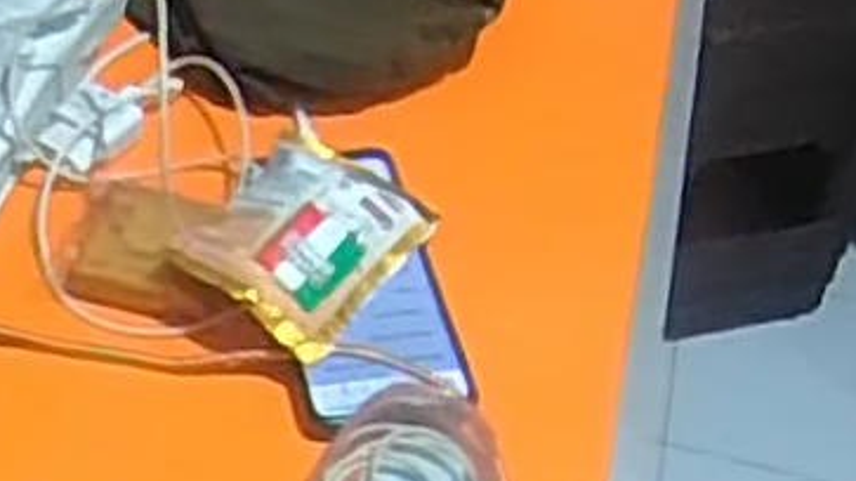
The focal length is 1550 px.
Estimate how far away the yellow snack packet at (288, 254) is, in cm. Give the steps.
Opposite edges: (388, 177), (257, 323)
True size ≈ 9.2 cm
Size in the image = √((388 - 257)² + (323 - 177)²) = 196 px
Distance = focal length · true size / size in the image = 1550 · 9.2 / 196 = 72.8 cm
